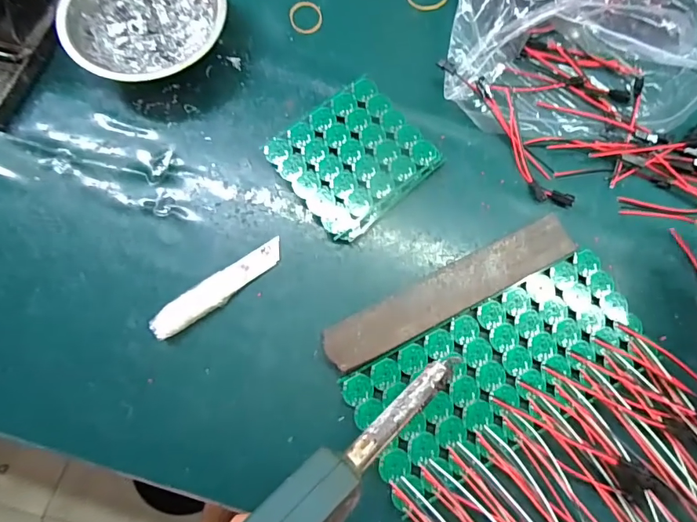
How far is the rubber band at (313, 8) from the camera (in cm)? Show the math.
Opposite edges: (288, 18), (323, 18)
Actual span across the view ≈ 3.1 cm
Span in pixels = 323 - 288 = 35 px
Focal length ≈ 440 px
Depth = focal length × actual span / span in pixels = 440 × 3.1 / 35 = 39.0 cm
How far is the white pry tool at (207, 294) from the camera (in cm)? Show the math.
Opposite edges: (152, 332), (280, 249)
Actual span across the view ≈ 11.4 cm
Span in pixels = √((280 - 152)² + (332 - 249)²) = 153 px
Depth = focal length × actual span / span in pixels = 440 × 11.4 / 153 = 32.8 cm
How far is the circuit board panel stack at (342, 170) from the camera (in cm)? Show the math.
Opposite edges: (300, 199), (402, 114)
Actual span across the view ≈ 10.7 cm
Span in pixels = √((402 - 300)² + (199 - 114)²) = 133 px
Depth = focal length × actual span / span in pixels = 440 × 10.7 / 133 = 35.4 cm
